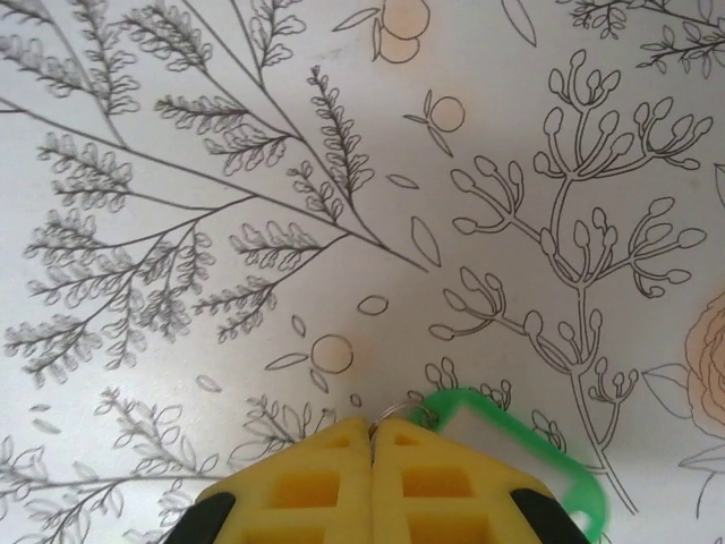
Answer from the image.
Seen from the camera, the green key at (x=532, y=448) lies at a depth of 10 centimetres.
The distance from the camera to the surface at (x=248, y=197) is 9 centimetres.
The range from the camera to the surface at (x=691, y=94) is 9 centimetres.
